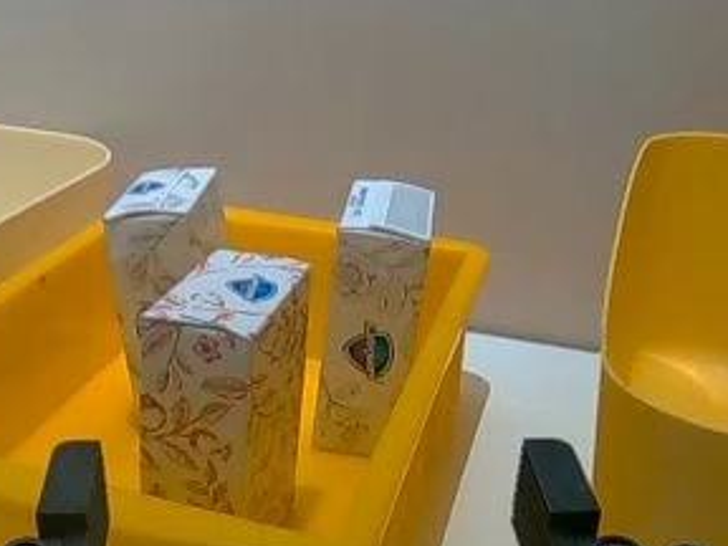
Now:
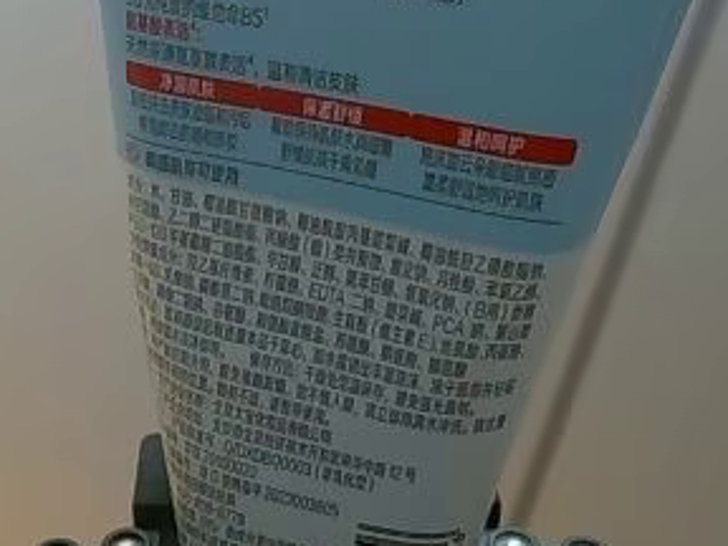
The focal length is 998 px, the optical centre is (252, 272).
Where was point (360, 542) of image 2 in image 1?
out of view
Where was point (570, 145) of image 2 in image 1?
moved
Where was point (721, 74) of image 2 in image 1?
out of view
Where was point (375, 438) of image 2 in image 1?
out of view
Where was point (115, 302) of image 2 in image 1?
out of view
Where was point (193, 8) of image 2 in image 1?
out of view
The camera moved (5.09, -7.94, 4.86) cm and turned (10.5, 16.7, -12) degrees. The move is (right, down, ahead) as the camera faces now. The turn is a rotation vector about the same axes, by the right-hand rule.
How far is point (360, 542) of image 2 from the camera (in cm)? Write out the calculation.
Match in image 1: out of view, so can't triangulate
Estimated depth ≈ 13.8 cm
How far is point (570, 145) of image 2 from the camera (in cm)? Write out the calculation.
Match in image 1: it moved, so can't triangulate
Estimated depth ≈ 10.0 cm
